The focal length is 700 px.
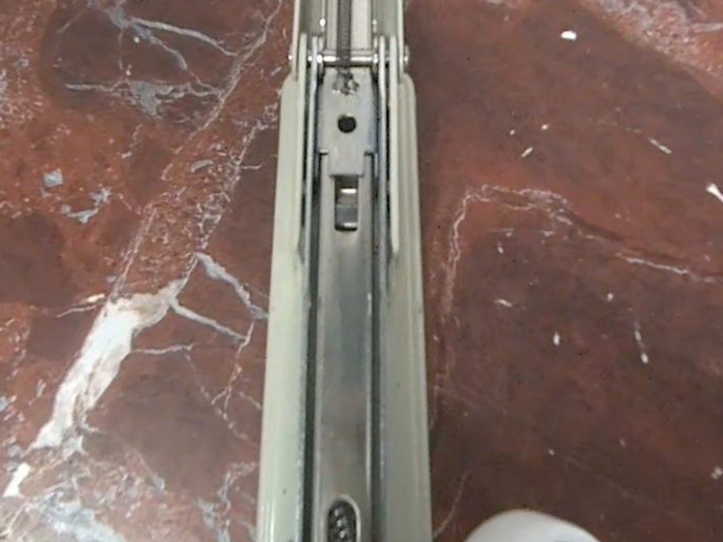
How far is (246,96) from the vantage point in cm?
17.1

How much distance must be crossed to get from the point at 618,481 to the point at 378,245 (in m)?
0.071

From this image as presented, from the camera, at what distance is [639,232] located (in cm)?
16.5

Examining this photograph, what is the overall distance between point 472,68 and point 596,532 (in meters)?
0.102

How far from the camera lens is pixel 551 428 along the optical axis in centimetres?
15.8

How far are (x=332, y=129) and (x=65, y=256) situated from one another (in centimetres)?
7.2

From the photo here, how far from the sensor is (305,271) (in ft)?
0.442

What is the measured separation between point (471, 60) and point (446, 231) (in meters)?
0.042

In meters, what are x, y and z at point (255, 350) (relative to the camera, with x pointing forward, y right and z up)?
(0.160, -0.024, -0.016)

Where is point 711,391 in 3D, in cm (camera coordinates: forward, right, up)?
(15.9, 7.6, -2.4)

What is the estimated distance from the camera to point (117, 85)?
0.171 metres

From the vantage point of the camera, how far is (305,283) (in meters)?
0.134

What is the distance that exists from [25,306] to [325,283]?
7.7cm

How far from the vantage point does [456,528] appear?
15.5 centimetres

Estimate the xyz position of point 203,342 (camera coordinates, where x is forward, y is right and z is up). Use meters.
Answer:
(0.160, -0.036, -0.014)

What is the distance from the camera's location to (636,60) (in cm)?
17.3

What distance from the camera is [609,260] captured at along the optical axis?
164 millimetres
